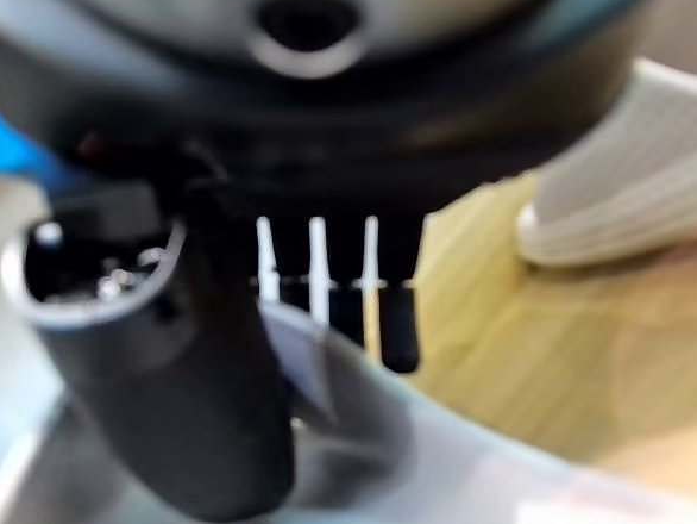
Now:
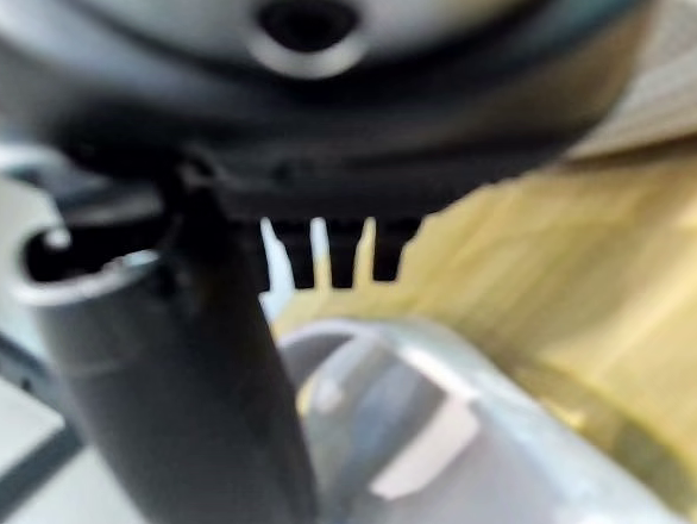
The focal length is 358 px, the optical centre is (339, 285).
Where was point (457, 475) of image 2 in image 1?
out of view
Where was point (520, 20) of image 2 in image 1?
on the gripper
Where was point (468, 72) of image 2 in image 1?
on the gripper
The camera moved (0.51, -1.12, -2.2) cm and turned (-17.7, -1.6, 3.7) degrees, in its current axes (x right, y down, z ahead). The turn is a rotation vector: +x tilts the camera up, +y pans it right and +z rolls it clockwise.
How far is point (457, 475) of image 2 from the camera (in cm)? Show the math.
Match in image 1: out of view, so can't triangulate
Estimated depth ≈ 12.1 cm
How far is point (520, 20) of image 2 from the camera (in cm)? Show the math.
Match in image 1: it moves with the camera, so can't triangulate
Estimated depth ≈ 4.0 cm
